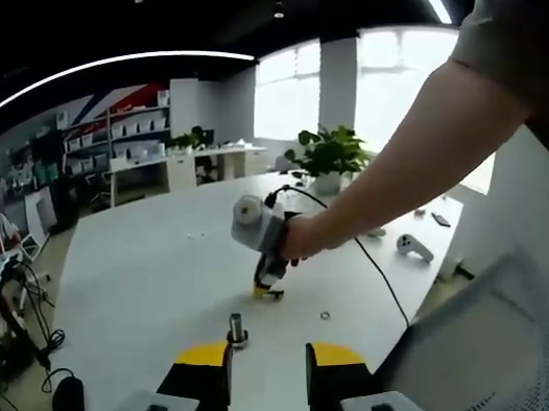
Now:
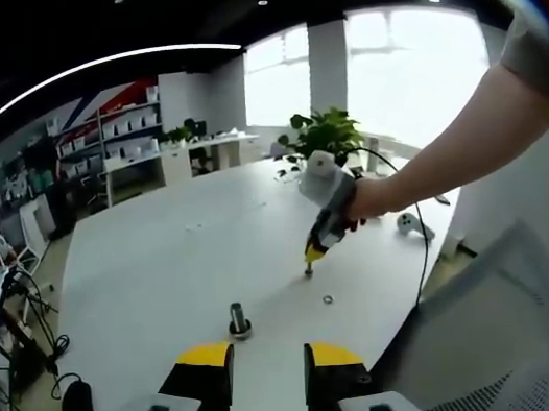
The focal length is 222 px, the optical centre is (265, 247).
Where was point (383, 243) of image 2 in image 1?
[382, 263]
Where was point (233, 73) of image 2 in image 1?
[244, 84]
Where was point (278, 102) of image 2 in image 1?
[287, 117]
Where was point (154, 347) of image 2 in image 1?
[151, 350]
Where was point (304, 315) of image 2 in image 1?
[301, 329]
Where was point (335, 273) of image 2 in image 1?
[333, 291]
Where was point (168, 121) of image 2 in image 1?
[176, 126]
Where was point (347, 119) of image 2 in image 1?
[353, 138]
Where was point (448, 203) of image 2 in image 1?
[448, 226]
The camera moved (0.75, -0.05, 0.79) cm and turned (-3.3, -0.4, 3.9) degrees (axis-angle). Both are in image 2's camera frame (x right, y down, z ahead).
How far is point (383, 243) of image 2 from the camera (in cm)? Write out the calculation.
Match in image 1: (382, 263)
Lens distortion: too large to triangulate
Depth ≈ 53.2 cm
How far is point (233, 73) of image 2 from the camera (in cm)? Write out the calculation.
Match in image 1: (244, 84)
Lens distortion: too large to triangulate
Depth ≈ 377.0 cm
